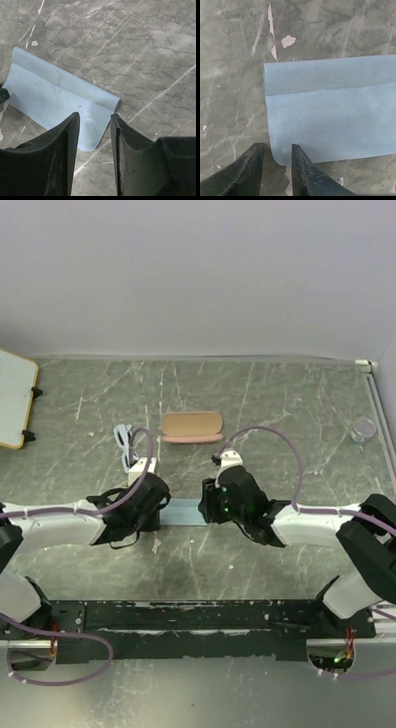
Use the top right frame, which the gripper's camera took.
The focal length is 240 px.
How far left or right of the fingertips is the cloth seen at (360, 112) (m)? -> It comes to 0.048m to the right.
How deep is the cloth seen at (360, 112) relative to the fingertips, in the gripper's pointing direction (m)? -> 0.025m more.
